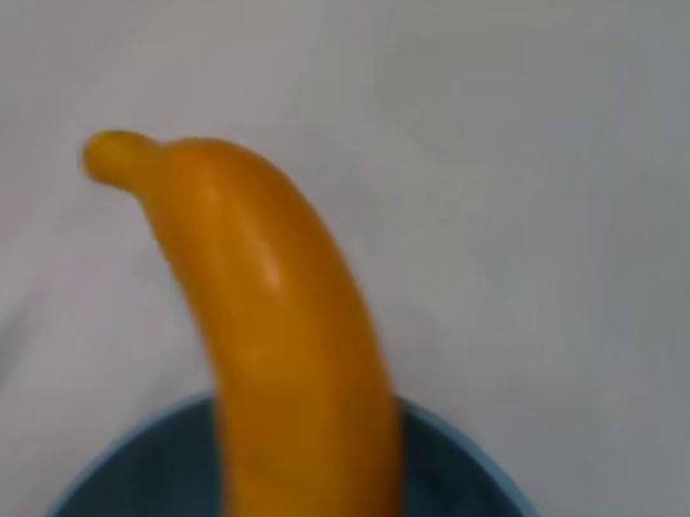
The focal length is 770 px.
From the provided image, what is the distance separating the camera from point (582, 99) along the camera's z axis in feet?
0.974

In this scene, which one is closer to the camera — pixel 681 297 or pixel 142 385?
pixel 681 297

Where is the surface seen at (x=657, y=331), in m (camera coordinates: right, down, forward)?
(0.104, 0.024, 0.254)

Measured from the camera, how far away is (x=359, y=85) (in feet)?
1.089

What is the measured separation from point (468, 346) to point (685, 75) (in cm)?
13.2

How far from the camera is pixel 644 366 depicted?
25.1 centimetres

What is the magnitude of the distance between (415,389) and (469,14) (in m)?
0.165

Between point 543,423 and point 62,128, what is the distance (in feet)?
0.863

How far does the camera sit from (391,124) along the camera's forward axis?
0.318m

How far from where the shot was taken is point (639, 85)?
11.51 inches

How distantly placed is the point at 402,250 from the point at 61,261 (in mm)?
158

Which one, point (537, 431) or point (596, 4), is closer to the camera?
point (537, 431)

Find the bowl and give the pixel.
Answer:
[488, 497]

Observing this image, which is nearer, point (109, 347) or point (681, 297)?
point (681, 297)

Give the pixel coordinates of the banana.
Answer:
[284, 363]

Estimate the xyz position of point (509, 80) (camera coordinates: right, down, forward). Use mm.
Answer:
(66, -72, 310)

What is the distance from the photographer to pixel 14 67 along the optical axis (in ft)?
1.316

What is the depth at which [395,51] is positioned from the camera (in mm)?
334

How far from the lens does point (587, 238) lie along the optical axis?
274 millimetres
